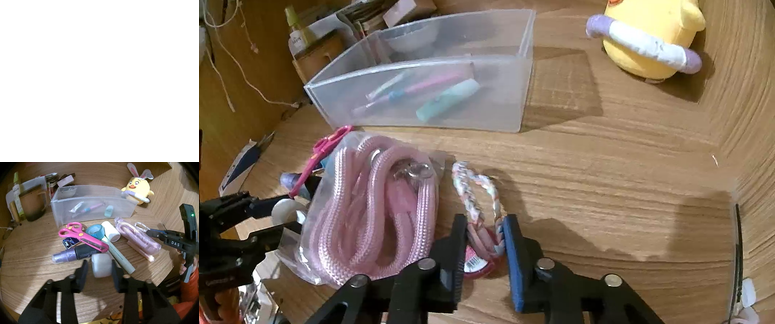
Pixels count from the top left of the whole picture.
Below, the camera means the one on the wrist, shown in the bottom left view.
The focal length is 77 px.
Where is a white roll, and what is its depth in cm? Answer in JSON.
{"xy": [101, 266], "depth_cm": 10.3}
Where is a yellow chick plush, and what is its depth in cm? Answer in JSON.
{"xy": [138, 189], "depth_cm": 28.6}
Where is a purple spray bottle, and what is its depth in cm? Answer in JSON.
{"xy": [74, 254], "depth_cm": 12.3}
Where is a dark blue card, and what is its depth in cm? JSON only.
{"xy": [70, 242], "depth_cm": 15.2}
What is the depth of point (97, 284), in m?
0.117
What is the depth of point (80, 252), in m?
0.125
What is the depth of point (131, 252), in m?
0.168
